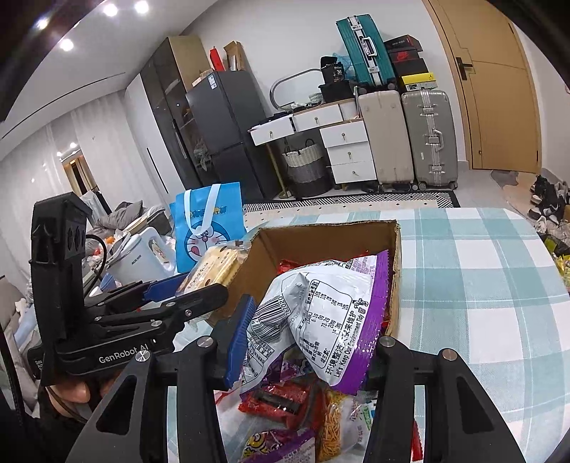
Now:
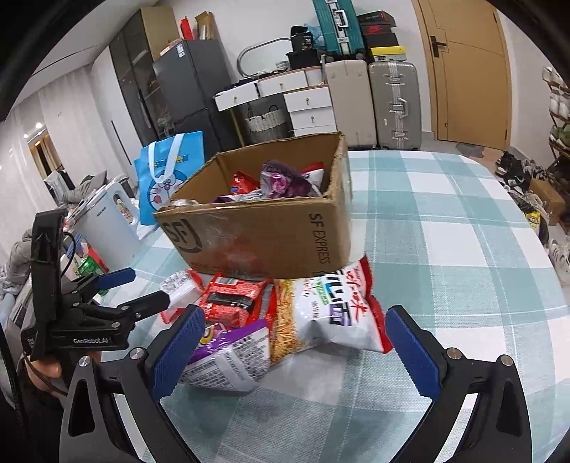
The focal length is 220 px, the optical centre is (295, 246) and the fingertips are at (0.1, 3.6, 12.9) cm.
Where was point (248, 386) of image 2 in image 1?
out of view
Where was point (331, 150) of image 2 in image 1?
[383, 240]
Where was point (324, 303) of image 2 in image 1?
[368, 428]
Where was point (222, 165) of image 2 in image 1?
[267, 244]
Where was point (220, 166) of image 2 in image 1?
[265, 246]
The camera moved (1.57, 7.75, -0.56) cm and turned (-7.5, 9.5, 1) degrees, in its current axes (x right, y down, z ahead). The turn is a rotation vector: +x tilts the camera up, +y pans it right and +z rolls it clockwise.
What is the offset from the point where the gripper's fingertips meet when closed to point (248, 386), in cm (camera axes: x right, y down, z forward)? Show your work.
In image 1: out of view, so can't triangulate
Estimated depth ~ 12.7 cm
Right of the camera ~ -3.3 cm
Down from the camera ~ 9.7 cm
Offset = (right, down, depth) - fingertips = (-3.3, 9.7, 12.7) - (0.1, 3.6, 12.9) = (-3.4, 6.1, -0.2) cm
Would closing now pinch that exact spot? no
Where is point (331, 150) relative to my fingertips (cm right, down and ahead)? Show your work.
In image 1: (383, 240)
Lens distortion: too large to triangulate
Estimated depth ~ 25.3 cm
Right of the camera ~ 4.5 cm
Down from the camera ~ -12.1 cm
Offset = (right, down, depth) - fingertips = (4.5, -12.1, 25.3) - (0.1, 3.6, 12.9) = (4.4, -15.7, 12.4) cm
Would closing now pinch that exact spot? no
